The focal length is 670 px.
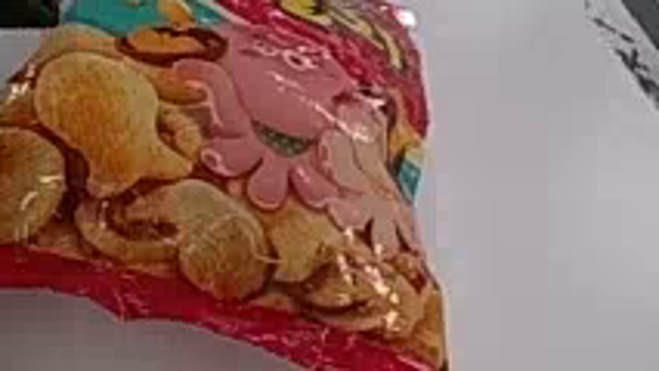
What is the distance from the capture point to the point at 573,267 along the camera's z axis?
354 millimetres

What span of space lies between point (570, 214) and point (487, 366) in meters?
0.14

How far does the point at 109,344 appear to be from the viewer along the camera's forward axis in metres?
0.21

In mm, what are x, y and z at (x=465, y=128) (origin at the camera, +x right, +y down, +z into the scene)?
(77, -32, 387)

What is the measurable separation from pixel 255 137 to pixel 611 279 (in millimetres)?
239

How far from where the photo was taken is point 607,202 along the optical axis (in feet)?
1.34

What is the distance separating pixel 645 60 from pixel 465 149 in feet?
8.52

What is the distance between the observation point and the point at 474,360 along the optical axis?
0.928ft

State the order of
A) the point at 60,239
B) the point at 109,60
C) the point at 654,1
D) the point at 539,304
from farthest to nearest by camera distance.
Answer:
the point at 654,1 > the point at 539,304 > the point at 109,60 > the point at 60,239

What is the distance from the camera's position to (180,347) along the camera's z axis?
224 mm

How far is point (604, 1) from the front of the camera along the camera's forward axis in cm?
282.2

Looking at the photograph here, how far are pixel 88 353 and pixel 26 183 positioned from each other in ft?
0.20

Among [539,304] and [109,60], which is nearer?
[109,60]

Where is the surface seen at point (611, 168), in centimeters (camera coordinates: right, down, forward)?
(18.0, -1.0, 43.6)

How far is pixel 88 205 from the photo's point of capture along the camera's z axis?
7.28 inches

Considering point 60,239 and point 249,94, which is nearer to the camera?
point 60,239

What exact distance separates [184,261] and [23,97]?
65mm

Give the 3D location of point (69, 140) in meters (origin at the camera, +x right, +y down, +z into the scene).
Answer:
(-0.073, -0.013, 0.187)

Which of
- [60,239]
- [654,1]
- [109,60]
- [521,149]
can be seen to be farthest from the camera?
[654,1]

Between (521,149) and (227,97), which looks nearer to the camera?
(227,97)

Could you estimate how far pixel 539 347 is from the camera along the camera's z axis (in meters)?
0.31

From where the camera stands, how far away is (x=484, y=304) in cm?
30.6
